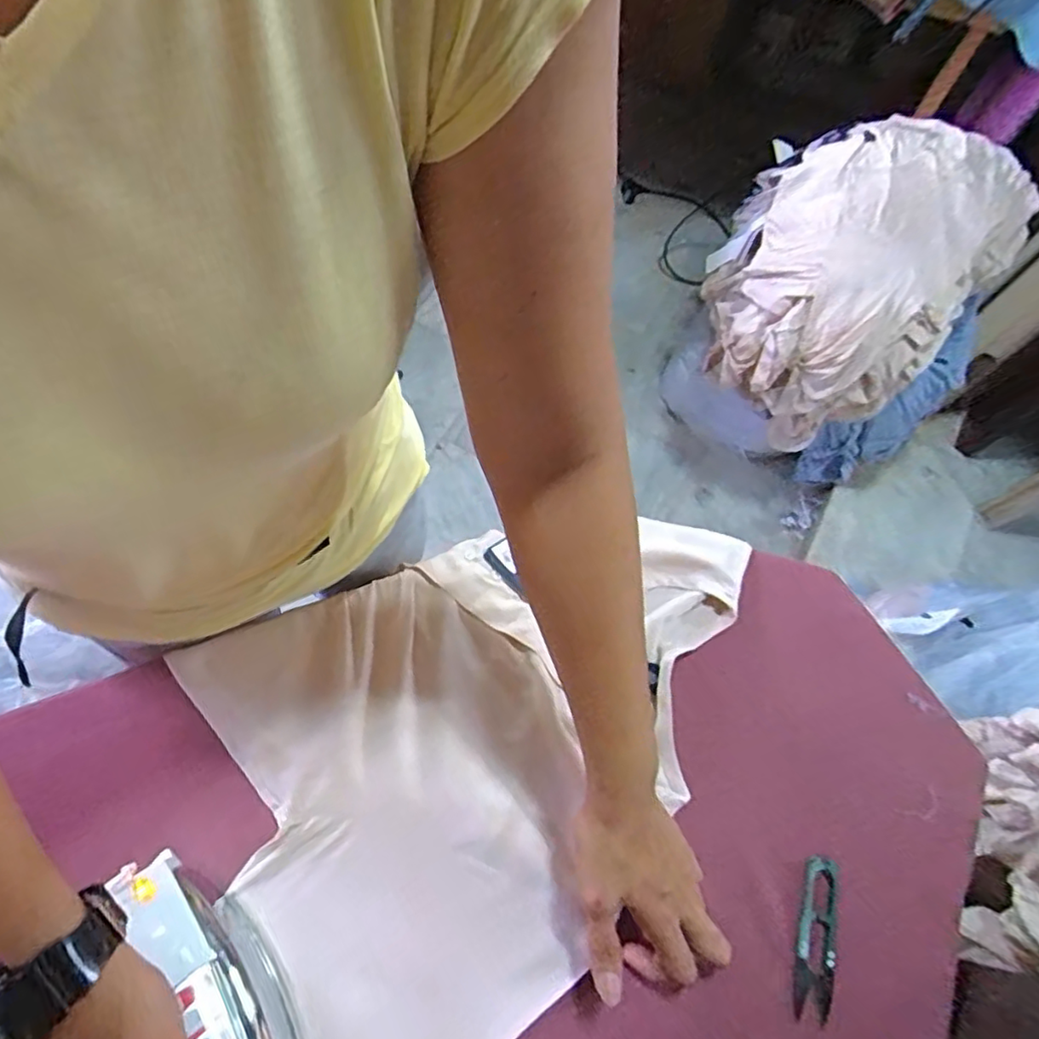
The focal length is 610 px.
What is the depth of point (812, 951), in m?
0.420
